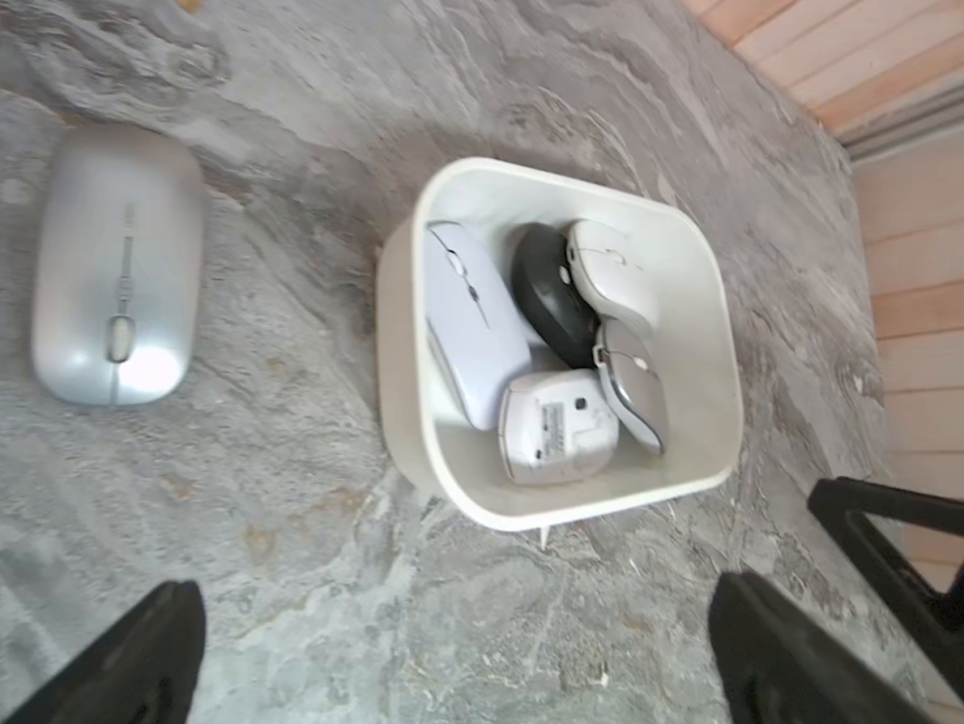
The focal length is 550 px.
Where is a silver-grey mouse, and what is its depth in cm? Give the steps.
Location: (117, 276)
Opposite edges: (106, 404), (132, 127)
Apparent span = √((132 - 106)² + (404 - 127)²) = 278 px
Real span ≈ 11.1 cm
Distance = focal length × real span / apparent span = 550 × 11.1 / 278 = 22.0 cm
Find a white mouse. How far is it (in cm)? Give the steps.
Location: (614, 286)
Opposite edges: (583, 220), (633, 327)
Apparent span = √((633 - 583)² + (327 - 220)²) = 118 px
Real span ≈ 7.1 cm
Distance = focal length × real span / apparent span = 550 × 7.1 / 118 = 33.1 cm
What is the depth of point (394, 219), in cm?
30.9
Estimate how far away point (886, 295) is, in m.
0.724
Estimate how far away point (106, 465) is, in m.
0.213
